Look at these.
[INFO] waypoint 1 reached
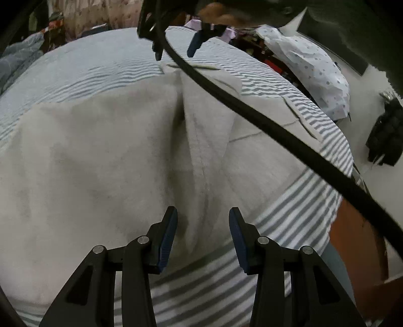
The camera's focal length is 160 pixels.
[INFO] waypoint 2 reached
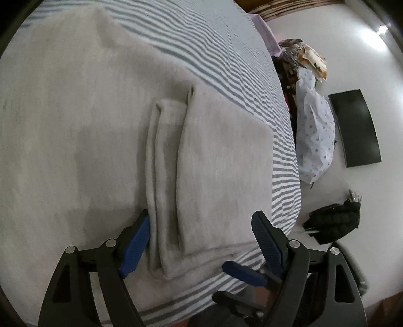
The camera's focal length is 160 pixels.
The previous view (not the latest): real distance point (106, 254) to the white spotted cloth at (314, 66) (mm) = 1607
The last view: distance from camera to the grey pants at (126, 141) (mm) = 129
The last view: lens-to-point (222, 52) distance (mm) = 281
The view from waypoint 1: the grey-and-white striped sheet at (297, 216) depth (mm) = 168
